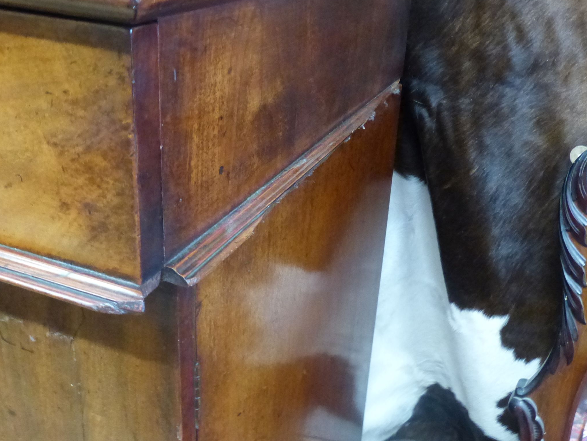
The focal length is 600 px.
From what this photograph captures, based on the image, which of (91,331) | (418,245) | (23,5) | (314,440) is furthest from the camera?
(418,245)

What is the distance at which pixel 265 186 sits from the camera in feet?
1.27

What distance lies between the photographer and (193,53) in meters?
0.28

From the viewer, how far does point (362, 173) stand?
1.97ft

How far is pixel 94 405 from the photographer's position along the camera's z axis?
1.20ft

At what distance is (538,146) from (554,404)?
0.28 meters

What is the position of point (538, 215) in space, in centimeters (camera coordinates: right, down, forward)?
(28, -1, 66)

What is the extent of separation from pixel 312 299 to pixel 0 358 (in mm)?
238

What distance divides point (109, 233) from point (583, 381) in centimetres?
54

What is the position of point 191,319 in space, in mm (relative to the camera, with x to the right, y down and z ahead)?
(-54, 52, 325)

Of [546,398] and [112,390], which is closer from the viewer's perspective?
[112,390]

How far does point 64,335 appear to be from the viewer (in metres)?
0.35

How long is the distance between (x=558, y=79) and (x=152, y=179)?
1.66ft

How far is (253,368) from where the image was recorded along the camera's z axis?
0.42 meters

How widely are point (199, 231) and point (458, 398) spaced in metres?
0.65

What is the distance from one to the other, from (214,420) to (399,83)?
456 millimetres

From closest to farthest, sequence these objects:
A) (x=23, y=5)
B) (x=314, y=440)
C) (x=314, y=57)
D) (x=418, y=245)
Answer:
1. (x=23, y=5)
2. (x=314, y=57)
3. (x=314, y=440)
4. (x=418, y=245)

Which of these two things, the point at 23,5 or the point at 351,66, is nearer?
the point at 23,5

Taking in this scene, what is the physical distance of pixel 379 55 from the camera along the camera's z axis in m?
0.58

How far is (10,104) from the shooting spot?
0.92 feet

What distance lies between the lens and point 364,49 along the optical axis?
1.72 ft

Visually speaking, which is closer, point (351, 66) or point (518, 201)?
point (351, 66)

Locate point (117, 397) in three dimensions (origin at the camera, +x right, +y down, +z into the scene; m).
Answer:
(-0.10, 0.10, 0.35)
